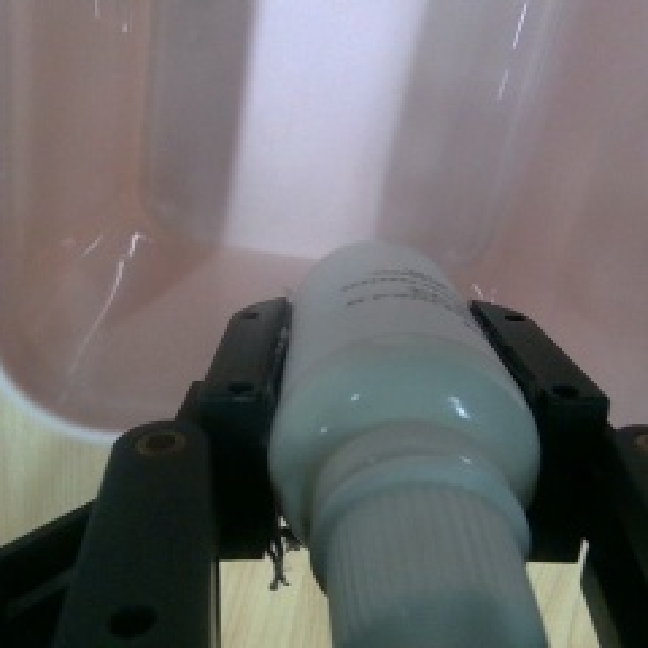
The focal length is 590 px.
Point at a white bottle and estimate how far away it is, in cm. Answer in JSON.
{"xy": [403, 433], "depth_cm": 6.9}
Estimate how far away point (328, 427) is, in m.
0.072
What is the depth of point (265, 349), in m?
0.092
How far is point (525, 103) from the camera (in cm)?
21.7
